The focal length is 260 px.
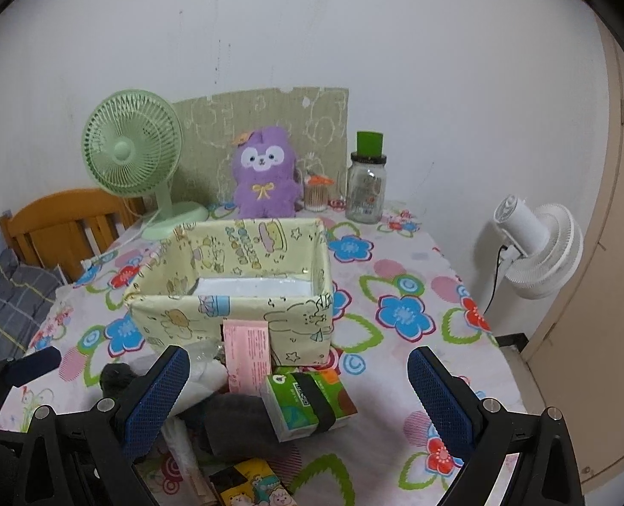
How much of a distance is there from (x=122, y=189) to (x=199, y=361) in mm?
400

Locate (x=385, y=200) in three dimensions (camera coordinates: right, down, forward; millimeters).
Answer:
(191, -137, 656)

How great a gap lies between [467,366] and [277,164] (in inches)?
18.90

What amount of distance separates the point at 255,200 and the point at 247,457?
44.8 cm

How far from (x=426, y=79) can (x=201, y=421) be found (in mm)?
747

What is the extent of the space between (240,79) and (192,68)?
127mm

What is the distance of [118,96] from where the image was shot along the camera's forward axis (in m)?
0.303

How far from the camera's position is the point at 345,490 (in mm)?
145

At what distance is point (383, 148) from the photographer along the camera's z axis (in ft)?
1.931

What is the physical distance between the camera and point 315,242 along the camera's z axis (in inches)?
12.72

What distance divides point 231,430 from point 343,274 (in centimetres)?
27.3

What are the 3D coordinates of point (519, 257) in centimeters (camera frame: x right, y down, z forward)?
(56.2, -0.1, 54.6)

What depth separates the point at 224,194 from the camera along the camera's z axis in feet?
2.110

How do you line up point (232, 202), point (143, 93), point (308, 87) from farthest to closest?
point (232, 202) → point (308, 87) → point (143, 93)

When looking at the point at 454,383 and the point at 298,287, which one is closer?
the point at 454,383

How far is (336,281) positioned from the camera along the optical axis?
0.377 m

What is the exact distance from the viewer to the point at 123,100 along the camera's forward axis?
0.310 meters

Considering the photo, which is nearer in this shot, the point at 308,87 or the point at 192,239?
the point at 192,239

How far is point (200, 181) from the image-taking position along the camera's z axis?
0.618 m

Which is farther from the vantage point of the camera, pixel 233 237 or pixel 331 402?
pixel 233 237

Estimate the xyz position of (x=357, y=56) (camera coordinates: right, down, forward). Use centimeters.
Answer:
(10.9, -44.9, 46.9)

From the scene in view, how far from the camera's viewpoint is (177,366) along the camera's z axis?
0.090m

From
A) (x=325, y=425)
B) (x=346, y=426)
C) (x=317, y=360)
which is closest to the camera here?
(x=325, y=425)
